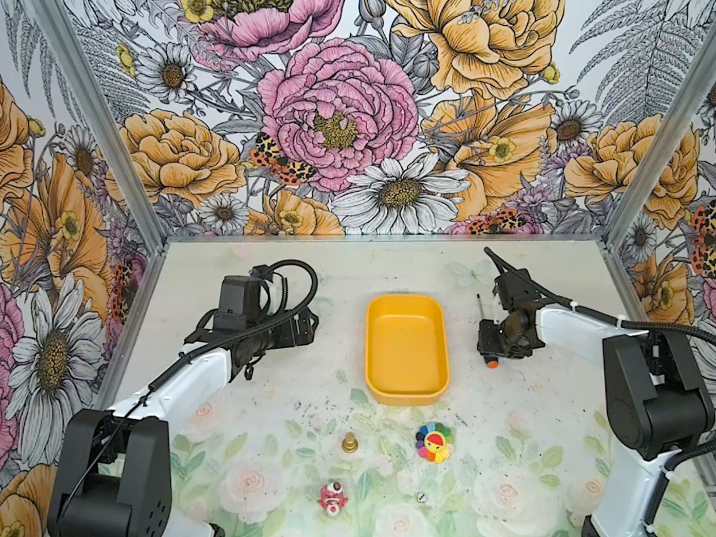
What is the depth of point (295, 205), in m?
1.200
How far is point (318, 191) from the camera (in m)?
1.170
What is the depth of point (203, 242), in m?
1.254
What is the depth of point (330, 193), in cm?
117.6
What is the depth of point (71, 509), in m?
0.445
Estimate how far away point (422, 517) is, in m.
0.816
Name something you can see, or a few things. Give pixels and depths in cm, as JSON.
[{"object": "multicolour round toy", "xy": [434, 443], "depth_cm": 88.3}, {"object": "pink white small toy", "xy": [332, 499], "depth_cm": 78.8}]
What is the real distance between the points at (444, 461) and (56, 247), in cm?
81.0
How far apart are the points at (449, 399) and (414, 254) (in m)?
0.405
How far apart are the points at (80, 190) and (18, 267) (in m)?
0.235
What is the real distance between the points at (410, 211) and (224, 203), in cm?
46.9
